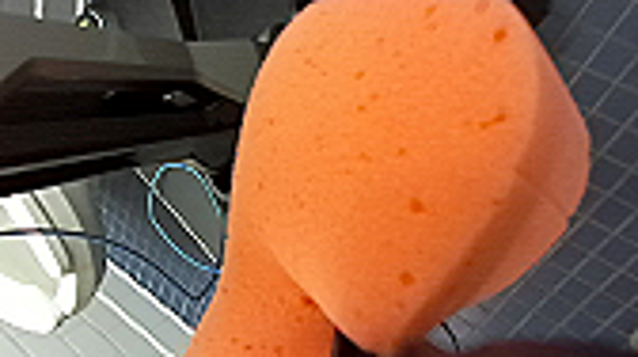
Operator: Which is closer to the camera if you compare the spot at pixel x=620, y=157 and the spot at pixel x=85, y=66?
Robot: It's the spot at pixel x=85, y=66.
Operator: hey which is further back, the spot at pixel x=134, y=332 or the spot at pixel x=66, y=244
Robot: Probably the spot at pixel x=134, y=332.
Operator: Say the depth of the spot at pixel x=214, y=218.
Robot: Roughly 51.6 cm from the viewpoint.
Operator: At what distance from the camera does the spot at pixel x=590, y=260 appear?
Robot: 58.0 cm from the camera.
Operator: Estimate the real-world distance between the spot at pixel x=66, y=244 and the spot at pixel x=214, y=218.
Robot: About 28.9 cm apart.
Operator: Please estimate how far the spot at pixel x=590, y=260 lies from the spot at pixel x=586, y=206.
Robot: 10.2 cm
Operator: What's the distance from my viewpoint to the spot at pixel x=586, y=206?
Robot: The spot at pixel x=586, y=206 sits about 55.7 cm away.
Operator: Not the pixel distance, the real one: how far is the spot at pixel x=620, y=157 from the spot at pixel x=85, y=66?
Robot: Around 70.4 cm.
